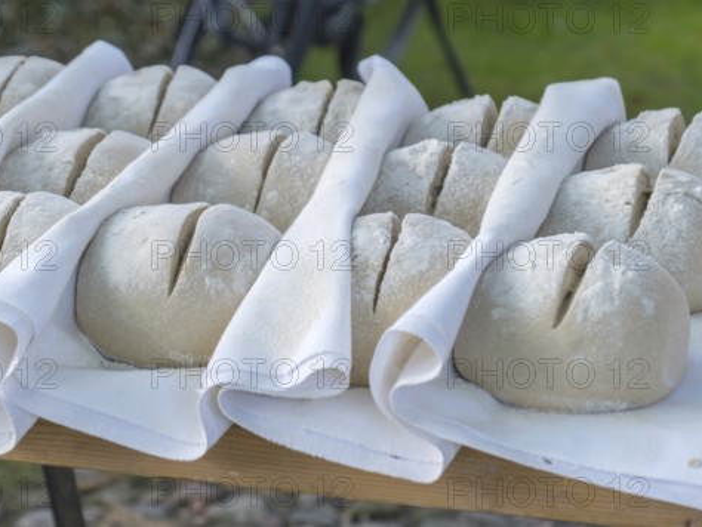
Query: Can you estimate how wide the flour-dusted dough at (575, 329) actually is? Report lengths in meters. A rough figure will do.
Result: 0.2
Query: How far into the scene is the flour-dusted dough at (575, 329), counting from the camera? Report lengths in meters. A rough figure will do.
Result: 1.5
